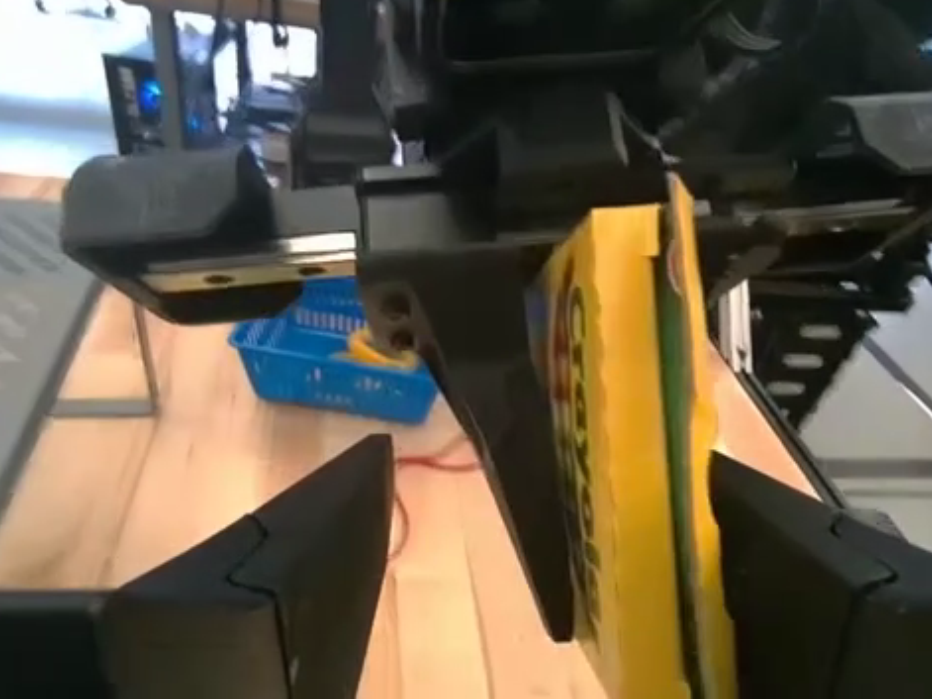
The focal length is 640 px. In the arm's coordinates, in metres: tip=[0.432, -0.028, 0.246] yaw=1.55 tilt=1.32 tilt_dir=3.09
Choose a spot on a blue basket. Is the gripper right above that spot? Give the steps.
Blue basket: pixel (361, 395)
Where the gripper would land: (528, 460)
Gap right in the picture ≈ -0.061 m
Gap up in the picture ≈ 0.278 m
Picture right, in the arm's axes = (cos(yaw), sin(yaw)) = (cos(1.55), sin(1.55)) = (0.021, 1.000)
Picture up, in the arm's axes = (-sin(yaw), cos(yaw)) = (-1.000, 0.021)
Move = gap right × picture right + gap up × picture up = -0.061 × (0.021, 1.000) + 0.278 × (-1.000, 0.021) = (-0.279, -0.055) m
Target = tip + move = (0.432, -0.028) + (-0.279, -0.055) = (0.153, -0.083) m
Distance to move = √((-0.279)² + (-0.055)²) = 0.284 m
Lined up (within 0.02 m)? 0.284 ≥ 0.02, so no
